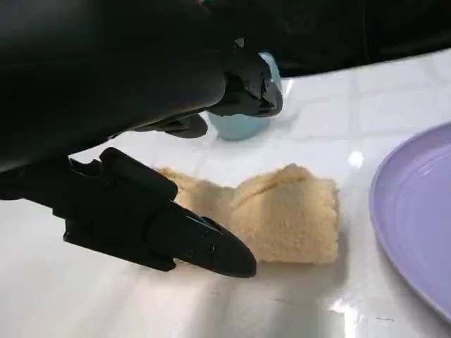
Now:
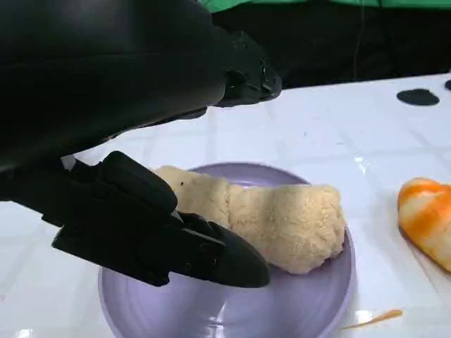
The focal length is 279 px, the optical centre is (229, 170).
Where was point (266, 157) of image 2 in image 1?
out of view
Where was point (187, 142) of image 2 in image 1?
[404, 98]
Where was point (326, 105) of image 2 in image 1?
out of view
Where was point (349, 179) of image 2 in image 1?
out of view
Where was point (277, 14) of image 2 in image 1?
out of view
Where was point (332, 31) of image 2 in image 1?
out of view
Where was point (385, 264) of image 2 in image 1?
out of view
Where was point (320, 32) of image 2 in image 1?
out of view
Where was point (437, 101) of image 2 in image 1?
out of view
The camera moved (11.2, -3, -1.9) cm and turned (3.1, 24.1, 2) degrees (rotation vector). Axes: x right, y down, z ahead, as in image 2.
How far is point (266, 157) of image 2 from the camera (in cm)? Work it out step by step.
Same point in image 1: out of view, so can't triangulate
Estimated depth: about 35.0 cm
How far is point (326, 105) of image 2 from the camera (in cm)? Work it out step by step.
Same point in image 1: out of view, so can't triangulate
Estimated depth: about 43.8 cm
